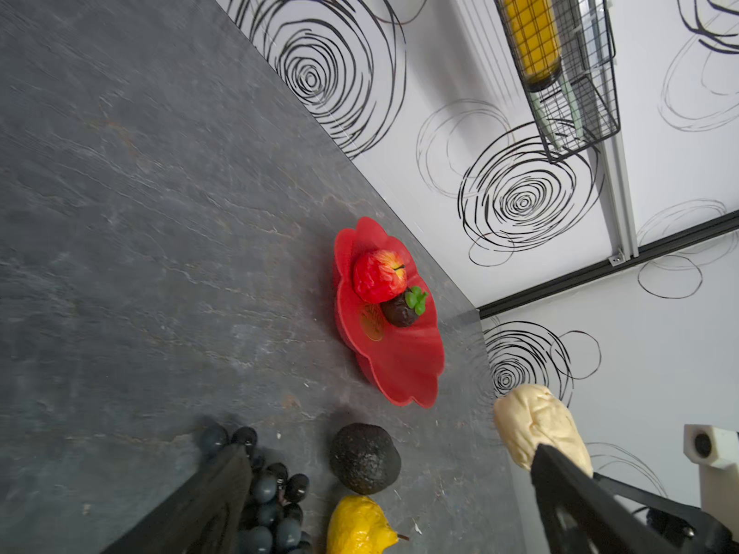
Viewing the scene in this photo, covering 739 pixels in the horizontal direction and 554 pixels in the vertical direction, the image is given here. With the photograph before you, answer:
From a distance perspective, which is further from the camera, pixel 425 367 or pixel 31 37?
pixel 425 367

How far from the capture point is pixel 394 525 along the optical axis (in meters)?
0.343

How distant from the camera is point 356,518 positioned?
260mm

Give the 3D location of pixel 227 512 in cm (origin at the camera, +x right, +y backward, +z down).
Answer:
(-3.7, -8.4, 5.8)

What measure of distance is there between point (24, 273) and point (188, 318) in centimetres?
8.9

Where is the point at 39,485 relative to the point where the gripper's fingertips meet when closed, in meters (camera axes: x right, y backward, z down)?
(-0.171, -0.073, 0.046)

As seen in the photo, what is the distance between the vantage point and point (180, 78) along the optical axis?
339mm

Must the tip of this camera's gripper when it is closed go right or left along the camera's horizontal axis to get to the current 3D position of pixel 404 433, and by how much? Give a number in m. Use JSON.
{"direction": "right", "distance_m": 0.043}

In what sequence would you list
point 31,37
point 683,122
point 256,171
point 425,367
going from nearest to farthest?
1. point 31,37
2. point 256,171
3. point 425,367
4. point 683,122

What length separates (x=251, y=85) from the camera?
0.433 m

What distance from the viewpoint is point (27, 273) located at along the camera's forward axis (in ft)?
0.634

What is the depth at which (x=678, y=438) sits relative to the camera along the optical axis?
56.7cm

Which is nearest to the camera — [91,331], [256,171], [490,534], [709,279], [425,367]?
[91,331]

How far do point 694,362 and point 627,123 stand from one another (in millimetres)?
488

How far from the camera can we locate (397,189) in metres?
0.688

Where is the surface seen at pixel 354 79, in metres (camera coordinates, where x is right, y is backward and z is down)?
(-0.024, -0.544, -0.319)

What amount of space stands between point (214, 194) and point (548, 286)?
2.896 ft

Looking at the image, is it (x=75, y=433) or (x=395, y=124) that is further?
(x=395, y=124)

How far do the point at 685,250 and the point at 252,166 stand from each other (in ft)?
3.234

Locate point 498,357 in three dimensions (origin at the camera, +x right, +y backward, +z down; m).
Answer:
(0.385, -0.893, 0.225)

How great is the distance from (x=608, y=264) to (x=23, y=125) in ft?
3.434

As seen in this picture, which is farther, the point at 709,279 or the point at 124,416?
the point at 709,279

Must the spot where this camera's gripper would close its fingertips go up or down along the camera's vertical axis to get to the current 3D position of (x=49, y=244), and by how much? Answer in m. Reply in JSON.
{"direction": "up", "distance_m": 0.071}

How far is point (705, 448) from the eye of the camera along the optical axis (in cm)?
25.0

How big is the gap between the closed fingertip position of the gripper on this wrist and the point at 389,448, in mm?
230

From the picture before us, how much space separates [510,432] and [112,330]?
309 millimetres

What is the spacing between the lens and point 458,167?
0.646 metres
